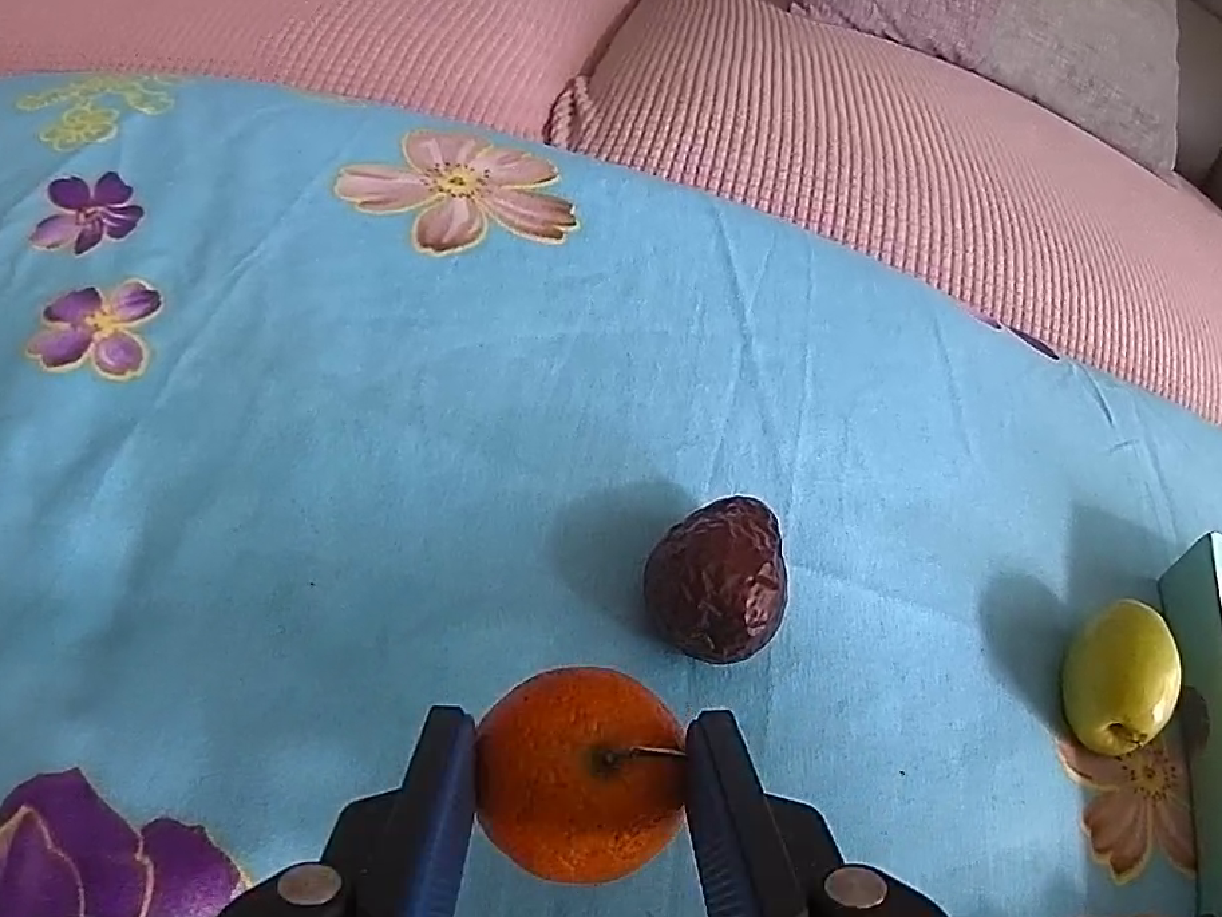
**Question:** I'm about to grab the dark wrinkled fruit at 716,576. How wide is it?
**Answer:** 0.033 m

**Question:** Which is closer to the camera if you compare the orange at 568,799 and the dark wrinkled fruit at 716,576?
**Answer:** The orange

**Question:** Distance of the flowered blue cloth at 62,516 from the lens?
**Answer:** 0.173 m

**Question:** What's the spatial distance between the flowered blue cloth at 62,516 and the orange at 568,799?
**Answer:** 0.142 m

